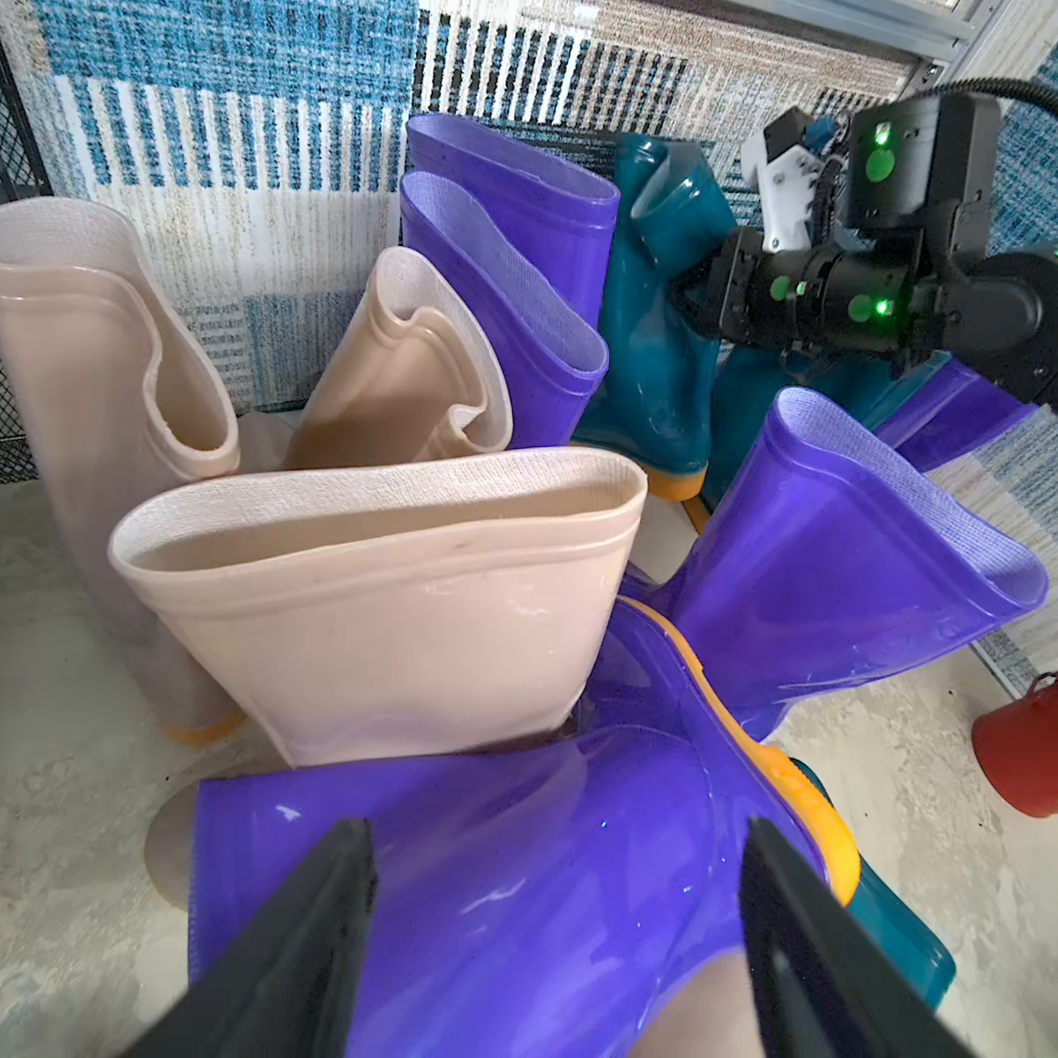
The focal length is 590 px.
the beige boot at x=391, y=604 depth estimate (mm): 196
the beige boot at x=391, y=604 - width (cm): 15
